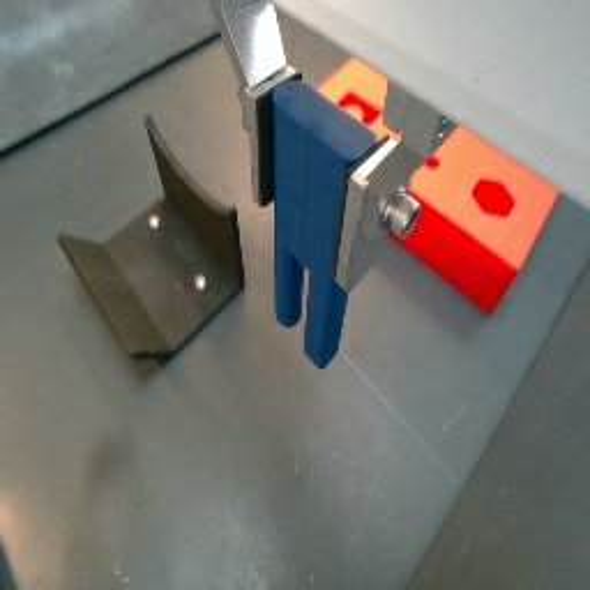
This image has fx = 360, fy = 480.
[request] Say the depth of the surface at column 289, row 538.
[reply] approx. 9.4 inches
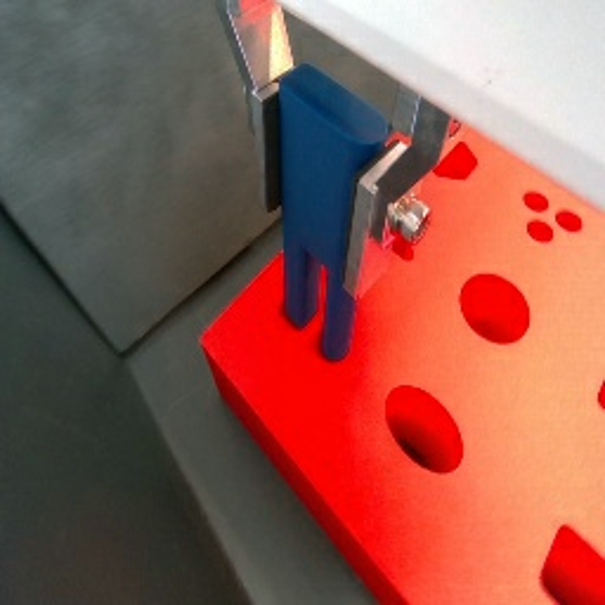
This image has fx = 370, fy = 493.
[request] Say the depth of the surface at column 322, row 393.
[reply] approx. 7.1 inches
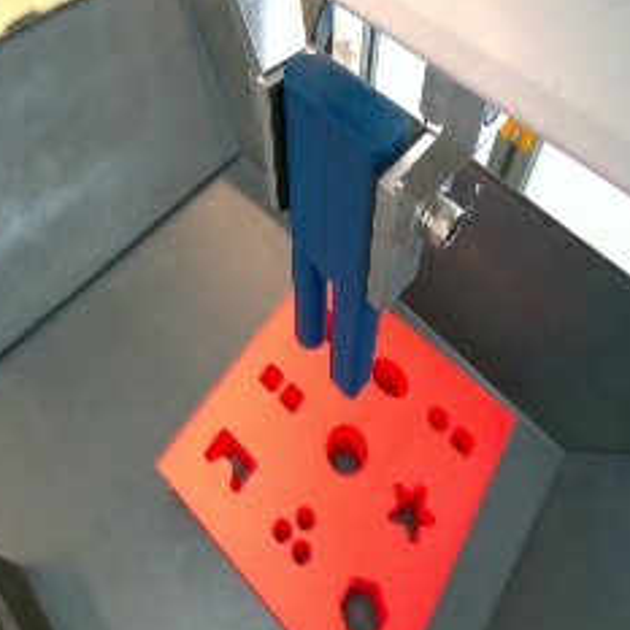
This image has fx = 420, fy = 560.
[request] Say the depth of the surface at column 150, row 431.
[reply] approx. 16.9 inches
